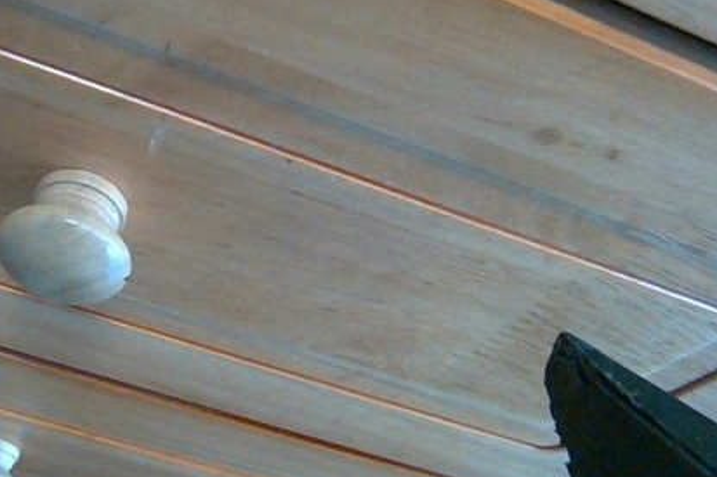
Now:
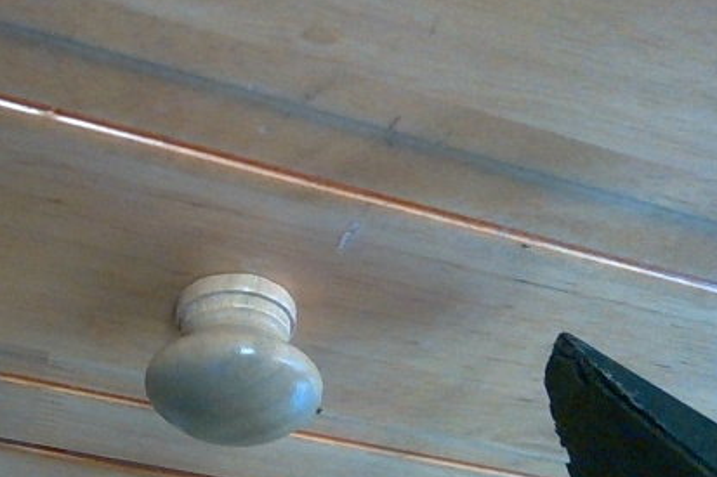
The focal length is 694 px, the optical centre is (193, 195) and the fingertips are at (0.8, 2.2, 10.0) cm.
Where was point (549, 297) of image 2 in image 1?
[320, 209]
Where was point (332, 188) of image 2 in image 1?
[136, 99]
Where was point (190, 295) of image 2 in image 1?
[41, 184]
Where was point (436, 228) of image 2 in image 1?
[219, 139]
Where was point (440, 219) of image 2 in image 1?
[220, 132]
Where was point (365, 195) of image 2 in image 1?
[161, 107]
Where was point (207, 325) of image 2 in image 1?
[44, 202]
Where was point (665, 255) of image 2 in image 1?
[401, 179]
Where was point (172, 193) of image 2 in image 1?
[19, 95]
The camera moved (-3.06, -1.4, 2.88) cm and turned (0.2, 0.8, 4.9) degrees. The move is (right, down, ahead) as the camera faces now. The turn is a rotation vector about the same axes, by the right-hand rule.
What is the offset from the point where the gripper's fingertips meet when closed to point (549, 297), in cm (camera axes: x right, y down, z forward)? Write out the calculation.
Same point in image 1: (320, 209)
Lens distortion: small
Without the rotation = (320, 209) rotated by (-0.2, -0.8, -4.9) degrees = (311, 201)
Parallax in x = 311 - 549 = -238 px
Pixels from centre = 311 - 193 = 118 px
Depth = (focal length * move right - pixels from centre * move ahead) / parallax = (694 * (-3.06) - 118 * 2.88) / (-238) = (-2123.64 - 339.84) / (-238) = -2463.48 / (-238) = 10.4 cm
Right of the camera = (x - centre x) * depth / focal length = (549 - 193) * 10.4 / 694 = 5.3 cm
Down from the camera = (y - centre y) * depth / focal length = (297 - 195) * 10.4 / 694 = 1.5 cm
Offset = (right, down, depth) - fingertips = (5.3, 1.5, 10.4) - (0.8, 2.2, 10.0) = (4.5, -0.7, 0.4) cm
If I closed now, would that point be between the fingertips? maybe
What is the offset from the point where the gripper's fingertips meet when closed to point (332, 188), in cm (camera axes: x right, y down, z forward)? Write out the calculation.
Same point in image 1: (136, 99)
Lens distortion: small
Without the rotation = (136, 99) rotated by (-0.2, -0.8, -4.9) degrees = (118, 107)
Parallax in x = 118 - 332 = -214 px
Pixels from centre = 118 - 193 = -75 px
Depth = (focal length * move right - pixels from centre * move ahead) / parallax = (694 * (-3.06) - (-75) * 2.88) / (-214) = (-2123.64 - (-216)) / (-214) = -1907.64 / (-214) = 8.9 cm
Right of the camera = (x - centre x) * depth / focal length = (332 - 193) * 8.9 / 694 = 1.8 cm
Down from the camera = (y - centre y) * depth / focal length = (188 - 195) * 8.9 / 694 = -0.1 cm
Offset = (right, down, depth) - fingertips = (1.8, -0.1, 8.9) - (0.8, 2.2, 10.0) = (1.0, -2.3, -1.1) cm
If I closed now, would that point be between the fingertips? no
